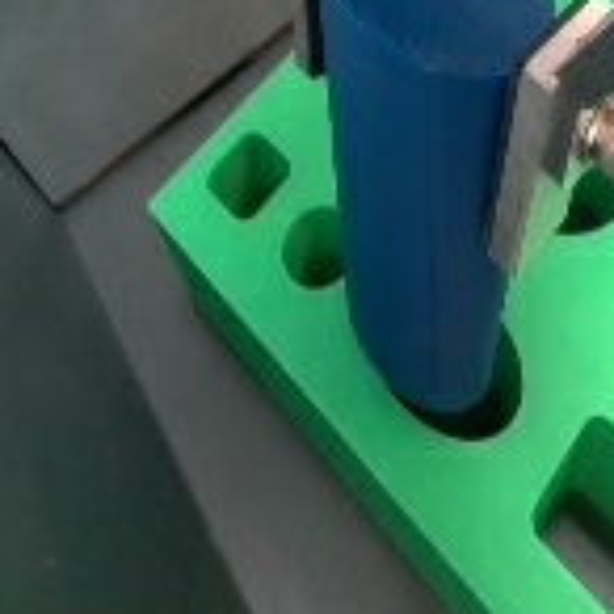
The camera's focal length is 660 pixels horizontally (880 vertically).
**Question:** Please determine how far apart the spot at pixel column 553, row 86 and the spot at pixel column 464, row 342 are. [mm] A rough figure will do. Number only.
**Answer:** 71

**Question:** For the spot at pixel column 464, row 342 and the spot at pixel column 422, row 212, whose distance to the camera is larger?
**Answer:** spot at pixel column 464, row 342

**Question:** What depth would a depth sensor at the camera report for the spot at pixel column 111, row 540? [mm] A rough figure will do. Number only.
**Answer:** 200

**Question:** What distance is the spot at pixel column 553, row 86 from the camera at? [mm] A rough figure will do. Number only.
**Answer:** 105

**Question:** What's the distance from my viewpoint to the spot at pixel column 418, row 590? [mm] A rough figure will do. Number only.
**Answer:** 228

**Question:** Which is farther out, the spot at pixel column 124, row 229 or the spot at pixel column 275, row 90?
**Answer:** spot at pixel column 124, row 229

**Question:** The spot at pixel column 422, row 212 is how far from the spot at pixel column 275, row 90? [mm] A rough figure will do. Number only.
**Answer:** 146

